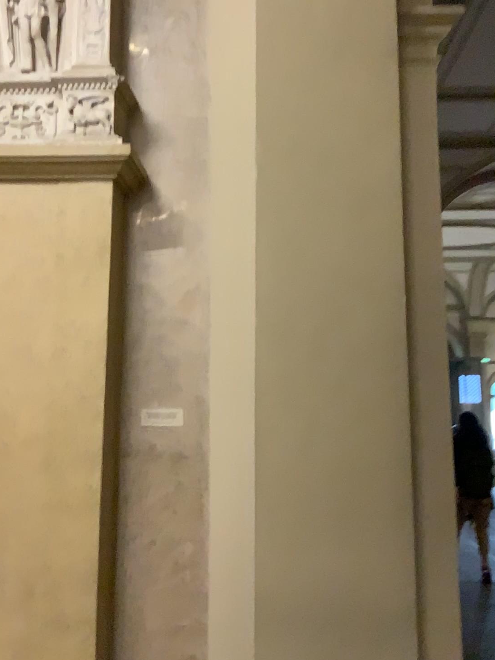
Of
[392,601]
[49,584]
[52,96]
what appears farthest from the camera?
[52,96]

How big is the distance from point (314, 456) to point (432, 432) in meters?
0.46

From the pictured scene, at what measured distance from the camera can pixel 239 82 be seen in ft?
9.58

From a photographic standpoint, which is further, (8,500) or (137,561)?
(137,561)

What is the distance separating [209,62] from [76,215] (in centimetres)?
91

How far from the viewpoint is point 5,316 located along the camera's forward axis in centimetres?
277

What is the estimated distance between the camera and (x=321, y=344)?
2.60 metres

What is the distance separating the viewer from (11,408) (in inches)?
108

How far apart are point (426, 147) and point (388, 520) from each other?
4.61ft

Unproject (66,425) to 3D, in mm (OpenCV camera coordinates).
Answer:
(-682, 359, 2718)

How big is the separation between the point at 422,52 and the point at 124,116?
1.28 meters

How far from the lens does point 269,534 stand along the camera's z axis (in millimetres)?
2528

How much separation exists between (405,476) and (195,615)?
1.01 metres

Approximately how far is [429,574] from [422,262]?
112cm

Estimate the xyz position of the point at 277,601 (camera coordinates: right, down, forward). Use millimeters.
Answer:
(98, 916, 2498)

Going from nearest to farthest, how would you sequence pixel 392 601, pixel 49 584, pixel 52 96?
1. pixel 392 601
2. pixel 49 584
3. pixel 52 96

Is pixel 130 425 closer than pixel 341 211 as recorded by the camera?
No

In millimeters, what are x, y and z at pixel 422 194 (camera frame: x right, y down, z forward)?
(672, -520, 2767)

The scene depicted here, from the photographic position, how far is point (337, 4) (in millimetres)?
2718

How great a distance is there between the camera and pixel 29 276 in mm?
2786

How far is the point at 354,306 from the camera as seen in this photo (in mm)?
2610

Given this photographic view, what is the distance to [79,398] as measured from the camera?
2.73 meters
